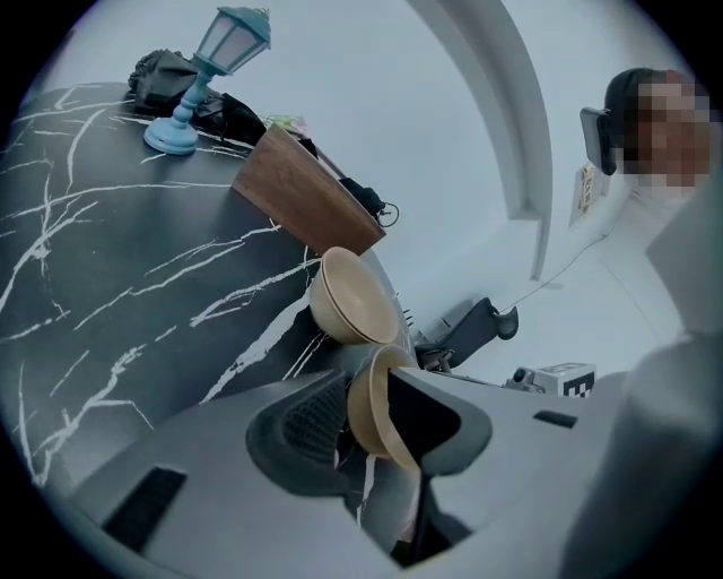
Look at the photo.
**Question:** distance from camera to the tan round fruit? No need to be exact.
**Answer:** I don't see any tan round fruit in this image.

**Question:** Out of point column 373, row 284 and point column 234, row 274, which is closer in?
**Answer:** Point column 234, row 274

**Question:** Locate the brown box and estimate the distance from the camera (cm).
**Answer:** column 305, row 193, 18 centimeters

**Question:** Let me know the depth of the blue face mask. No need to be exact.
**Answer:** I don't see the blue face mask anywhere in the frame.

